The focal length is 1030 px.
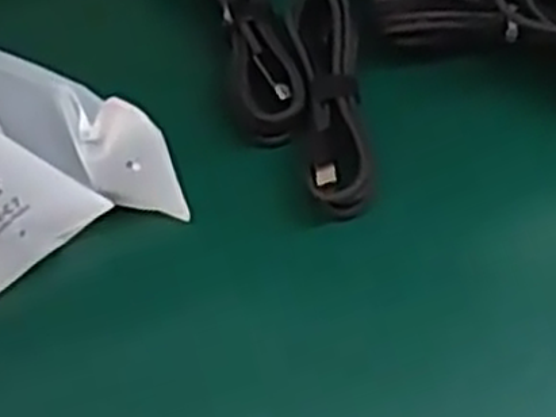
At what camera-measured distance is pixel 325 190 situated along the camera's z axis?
41.8cm

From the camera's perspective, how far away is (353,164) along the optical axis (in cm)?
42.4

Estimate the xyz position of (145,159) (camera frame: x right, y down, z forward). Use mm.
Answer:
(-53, -20, 413)

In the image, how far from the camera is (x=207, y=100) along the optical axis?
1.513 ft

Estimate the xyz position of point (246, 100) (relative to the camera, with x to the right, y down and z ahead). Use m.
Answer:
(-0.014, -0.047, 0.442)

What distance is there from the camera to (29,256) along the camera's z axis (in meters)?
0.410

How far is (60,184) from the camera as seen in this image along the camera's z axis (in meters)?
0.408

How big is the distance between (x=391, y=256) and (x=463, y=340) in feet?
0.149

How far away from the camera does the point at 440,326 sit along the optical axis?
0.429m

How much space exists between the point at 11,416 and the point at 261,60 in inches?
7.15

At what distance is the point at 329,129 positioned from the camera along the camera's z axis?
0.434 m

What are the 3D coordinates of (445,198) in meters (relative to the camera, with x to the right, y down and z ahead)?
(0.071, -0.005, 0.438)

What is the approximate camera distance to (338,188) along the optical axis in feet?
1.374

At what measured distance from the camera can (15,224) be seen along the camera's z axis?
1.321 feet
